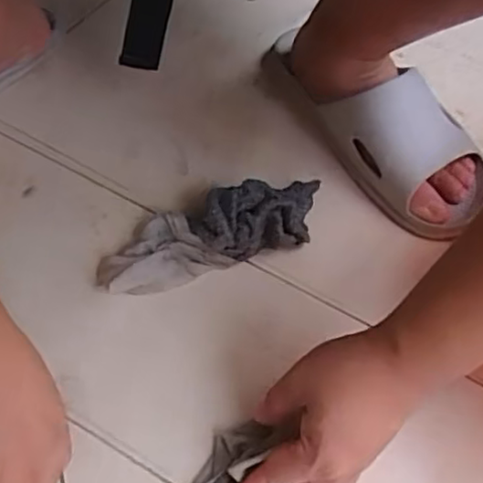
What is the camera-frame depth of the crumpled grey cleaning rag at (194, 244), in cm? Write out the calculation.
Edge pixels: (96, 268), (313, 198)
Real span across the view: about 17.5 cm
Span in the image = sqrt((313 - 96)^2 + (268 - 198)^2) = 228 px
Focal length: about 660 px
Distance from the camera = focal length * real span / span in the image = 660 * 17.5 / 228 = 50.7 cm
